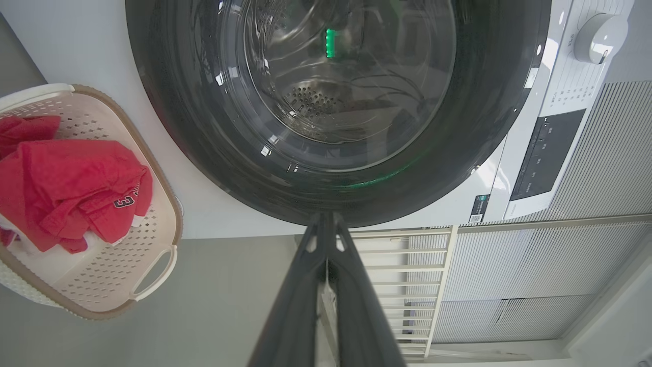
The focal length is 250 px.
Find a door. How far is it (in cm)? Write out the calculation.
Position in the image: (204, 127)
Edge pixels: (158, 113), (518, 113)
Size in pixels = 518 - 158 = 360 px
Real size: about 45.3 cm
Distance from the camera = focal length * real size / size in pixels = 250 * 45.3 / 360 = 31.5 cm
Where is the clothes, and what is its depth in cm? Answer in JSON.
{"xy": [66, 178], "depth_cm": 29.2}
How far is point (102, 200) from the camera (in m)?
0.339
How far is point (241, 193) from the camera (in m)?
0.382
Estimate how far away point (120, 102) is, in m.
0.362
